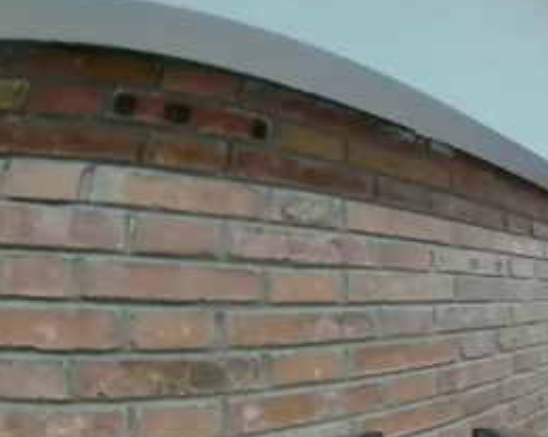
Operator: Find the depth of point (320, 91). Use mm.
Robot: roughly 488 mm
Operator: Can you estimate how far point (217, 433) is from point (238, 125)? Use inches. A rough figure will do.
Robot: roughly 17 in
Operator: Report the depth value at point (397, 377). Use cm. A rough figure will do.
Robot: roughly 45 cm
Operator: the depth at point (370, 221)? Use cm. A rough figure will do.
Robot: roughly 52 cm
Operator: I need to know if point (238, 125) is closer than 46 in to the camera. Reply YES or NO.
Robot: YES
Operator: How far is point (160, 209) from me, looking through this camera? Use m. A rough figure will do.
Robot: roughly 0.45 m
